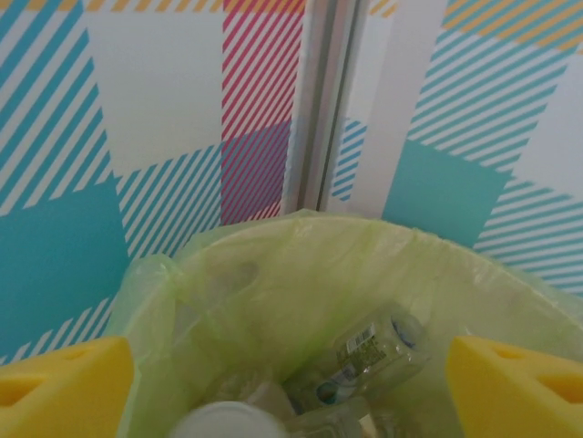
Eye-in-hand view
My fingers vs the bottle seen at 381,350: how far apart, left to right? Tell me briefly. Answer: For the bottle seen at 381,350: 2.8 in right.
how far forward along the gripper's pointing direction is the bottle seen at 381,350 relative to the finger tips
Tell me briefly. Answer: Estimated 5.0 in.
